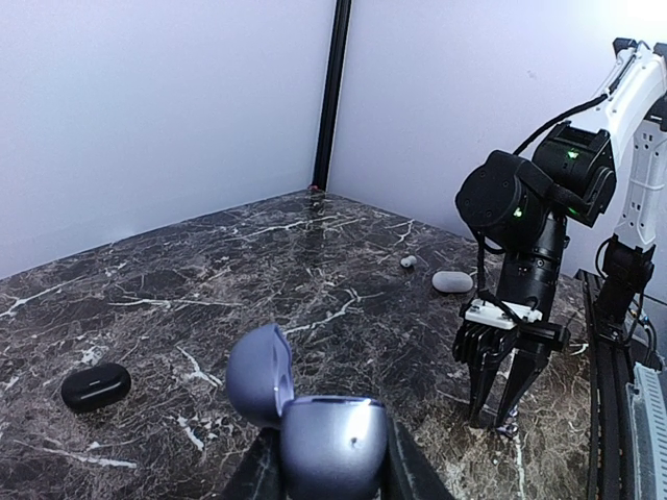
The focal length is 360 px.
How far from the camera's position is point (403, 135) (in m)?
0.848

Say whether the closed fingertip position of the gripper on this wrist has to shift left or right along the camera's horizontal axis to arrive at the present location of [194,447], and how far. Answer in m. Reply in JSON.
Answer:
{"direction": "left", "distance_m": 0.104}

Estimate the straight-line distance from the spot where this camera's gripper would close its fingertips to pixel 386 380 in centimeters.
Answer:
26.0

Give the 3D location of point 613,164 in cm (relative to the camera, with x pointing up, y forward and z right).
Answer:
(8.3, 25.3, 27.1)

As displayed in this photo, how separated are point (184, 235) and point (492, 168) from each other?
496 mm

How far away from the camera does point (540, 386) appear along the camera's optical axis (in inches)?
13.15

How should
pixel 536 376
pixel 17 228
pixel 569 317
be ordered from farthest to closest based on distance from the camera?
pixel 569 317, pixel 17 228, pixel 536 376

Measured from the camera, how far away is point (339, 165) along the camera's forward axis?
99.1 cm

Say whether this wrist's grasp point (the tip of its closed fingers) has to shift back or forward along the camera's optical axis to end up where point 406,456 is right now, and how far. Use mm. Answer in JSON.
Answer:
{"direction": "back", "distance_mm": 22}

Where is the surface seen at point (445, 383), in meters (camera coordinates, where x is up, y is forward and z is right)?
(-0.136, 0.337, 0.124)

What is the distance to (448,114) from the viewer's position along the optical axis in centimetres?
76.4

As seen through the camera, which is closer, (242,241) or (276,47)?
(242,241)

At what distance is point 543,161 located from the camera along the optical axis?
0.283 meters

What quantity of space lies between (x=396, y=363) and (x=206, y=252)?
0.333m

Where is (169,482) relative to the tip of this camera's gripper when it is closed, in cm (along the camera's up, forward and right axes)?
(-11.2, 11.1, -11.4)

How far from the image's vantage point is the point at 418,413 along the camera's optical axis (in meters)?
0.299

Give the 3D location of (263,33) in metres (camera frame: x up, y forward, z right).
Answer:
(0.475, 0.672, -0.134)

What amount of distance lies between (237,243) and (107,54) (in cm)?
38.5

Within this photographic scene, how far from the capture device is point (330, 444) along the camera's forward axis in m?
0.073

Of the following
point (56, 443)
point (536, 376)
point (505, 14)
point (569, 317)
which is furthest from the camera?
point (505, 14)

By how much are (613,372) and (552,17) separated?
0.707m

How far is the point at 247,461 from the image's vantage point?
69 millimetres

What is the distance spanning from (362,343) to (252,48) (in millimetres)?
632

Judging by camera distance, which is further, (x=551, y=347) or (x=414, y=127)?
(x=414, y=127)

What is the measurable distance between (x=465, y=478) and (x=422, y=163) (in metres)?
0.848

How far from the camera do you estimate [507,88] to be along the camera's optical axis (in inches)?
26.20

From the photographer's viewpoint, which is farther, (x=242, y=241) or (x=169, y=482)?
(x=242, y=241)
